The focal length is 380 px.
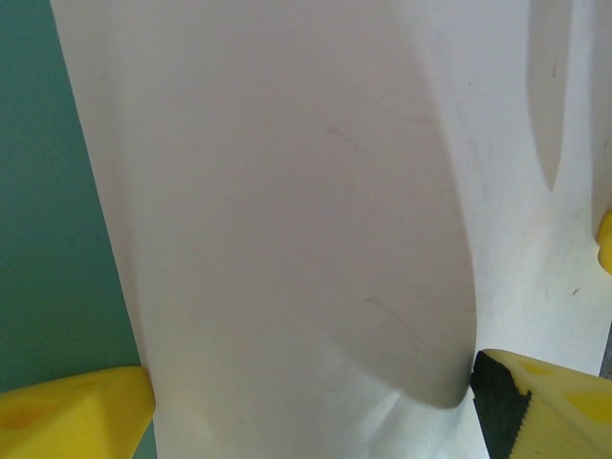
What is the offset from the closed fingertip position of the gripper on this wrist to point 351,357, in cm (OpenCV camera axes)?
(1.3, 0.2, 1.5)

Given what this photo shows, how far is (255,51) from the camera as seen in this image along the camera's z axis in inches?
3.14

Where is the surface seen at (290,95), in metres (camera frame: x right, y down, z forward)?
(-0.003, -0.031, 0.085)

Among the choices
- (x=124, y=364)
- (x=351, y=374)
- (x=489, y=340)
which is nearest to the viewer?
(x=124, y=364)

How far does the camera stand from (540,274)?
0.133m

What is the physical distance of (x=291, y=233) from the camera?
0.306ft

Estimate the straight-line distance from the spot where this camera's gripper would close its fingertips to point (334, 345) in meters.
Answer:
0.015

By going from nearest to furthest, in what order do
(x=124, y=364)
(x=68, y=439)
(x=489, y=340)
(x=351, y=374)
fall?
(x=68, y=439)
(x=124, y=364)
(x=351, y=374)
(x=489, y=340)

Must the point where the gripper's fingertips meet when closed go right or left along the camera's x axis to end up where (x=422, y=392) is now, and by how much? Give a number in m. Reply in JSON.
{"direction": "right", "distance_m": 0.039}

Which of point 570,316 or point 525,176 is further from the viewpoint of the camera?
point 570,316

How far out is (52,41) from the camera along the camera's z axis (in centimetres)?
6.7

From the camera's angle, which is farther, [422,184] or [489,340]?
[489,340]

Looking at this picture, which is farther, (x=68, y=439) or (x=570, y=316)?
(x=570, y=316)

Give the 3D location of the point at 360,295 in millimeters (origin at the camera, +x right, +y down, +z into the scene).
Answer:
(17, 18, 105)

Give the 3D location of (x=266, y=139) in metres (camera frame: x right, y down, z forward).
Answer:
(-0.008, -0.021, 0.085)

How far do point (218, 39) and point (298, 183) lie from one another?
0.115 feet

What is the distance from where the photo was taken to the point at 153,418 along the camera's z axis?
92 millimetres

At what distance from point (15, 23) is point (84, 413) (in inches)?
2.81

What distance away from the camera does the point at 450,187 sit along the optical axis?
10.8cm

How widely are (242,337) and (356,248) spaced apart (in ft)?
0.123

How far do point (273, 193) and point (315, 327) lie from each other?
0.127 feet

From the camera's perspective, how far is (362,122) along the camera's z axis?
9.3 cm

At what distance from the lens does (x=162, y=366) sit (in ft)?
0.295

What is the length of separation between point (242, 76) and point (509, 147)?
0.083 m

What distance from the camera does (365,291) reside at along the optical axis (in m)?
0.105

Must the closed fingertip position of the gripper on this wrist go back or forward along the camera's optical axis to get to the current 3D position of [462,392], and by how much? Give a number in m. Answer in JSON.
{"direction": "forward", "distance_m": 0.039}
